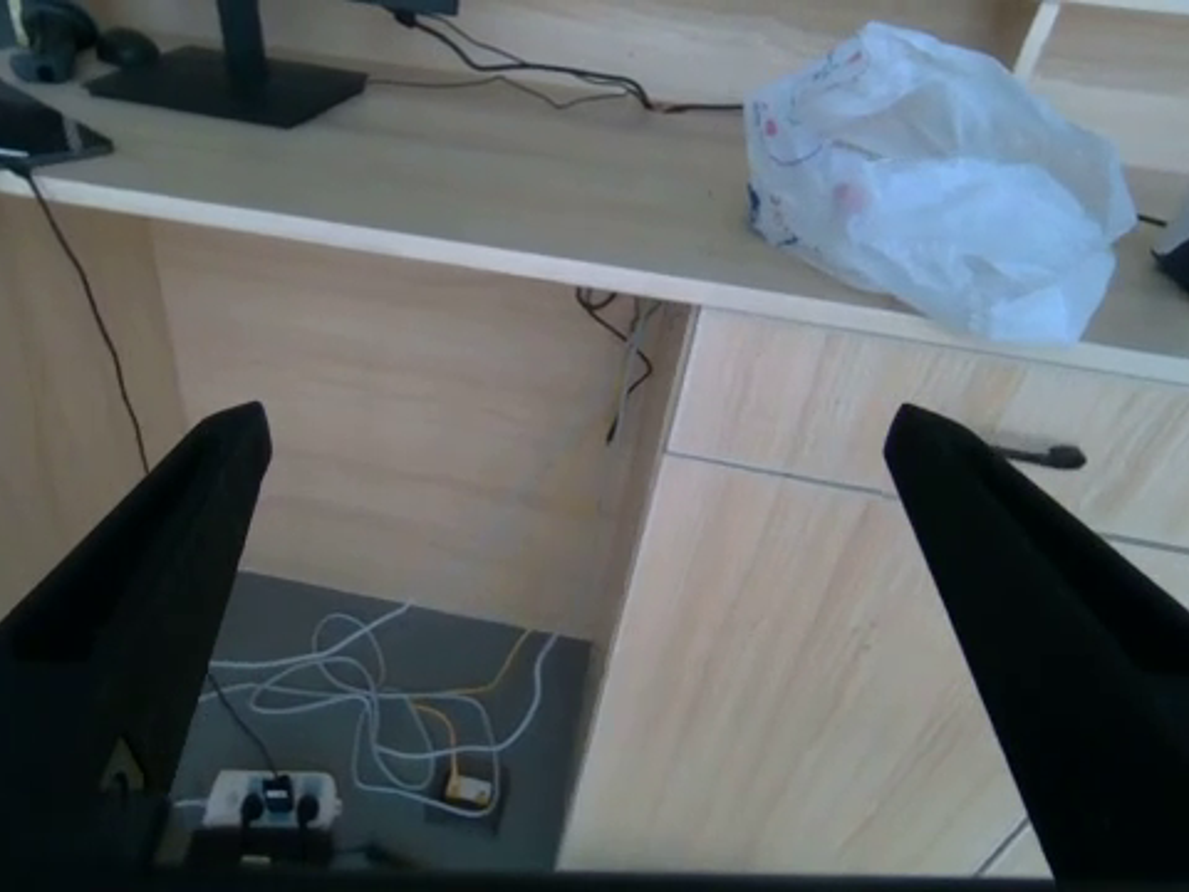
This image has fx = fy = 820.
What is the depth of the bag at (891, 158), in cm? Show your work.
Actual size ≈ 24.7 cm
Opposite edges: (751, 99), (1113, 253)
Apparent size = √((1113 - 751)² + (253 - 99)²) = 393 px
Depth = focal length × actual size / apparent size = 820 × 24.7 / 393 = 51.5 cm
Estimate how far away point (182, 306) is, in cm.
118.7
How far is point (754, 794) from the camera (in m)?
0.876
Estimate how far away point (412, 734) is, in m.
1.295
